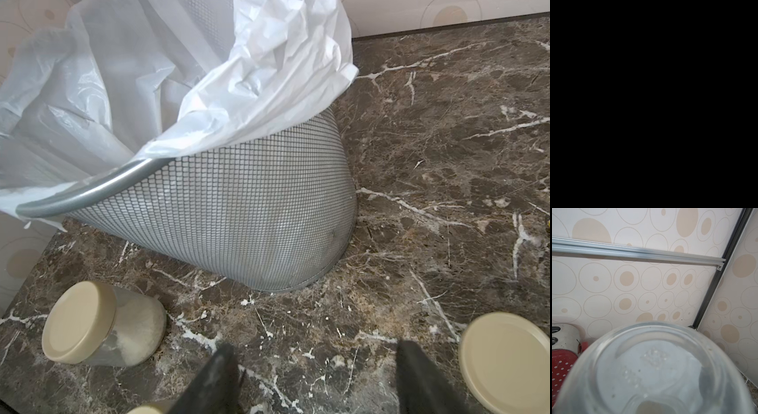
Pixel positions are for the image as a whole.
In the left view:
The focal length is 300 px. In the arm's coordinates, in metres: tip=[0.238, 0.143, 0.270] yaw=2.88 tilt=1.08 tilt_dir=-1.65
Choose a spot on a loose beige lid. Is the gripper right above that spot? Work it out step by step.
Loose beige lid: pixel (512, 366)
Going straight down, the gripper lands at: (404, 388)
Gap right in the picture ≈ 0.098 m
Gap up in the picture ≈ 0.015 m
Picture right, in the arm's axes = (cos(yaw), sin(yaw)) = (cos(2.88), sin(2.88)) = (-0.966, 0.259)
Picture up, in the arm's axes = (-sin(yaw), cos(yaw)) = (-0.259, -0.966)
Move = gap right × picture right + gap up × picture up = 0.098 × (-0.966, 0.259) + 0.015 × (-0.259, -0.966) = (-0.099, 0.011) m
Goal = tip + move = (0.238, 0.143) + (-0.099, 0.011) = (0.139, 0.154) m
Distance to move = √((-0.099)² + 0.011²) = 0.100 m
Lined up (within 0.02 m)? 0.100 ≥ 0.02, so no
